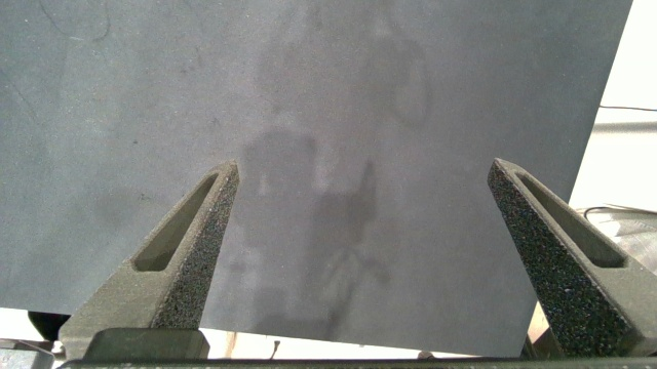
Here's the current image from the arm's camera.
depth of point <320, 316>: 12.9 in
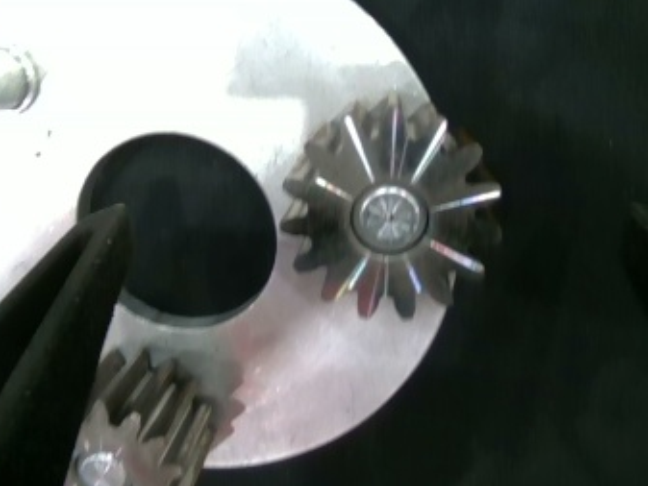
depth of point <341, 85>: 5.5 in
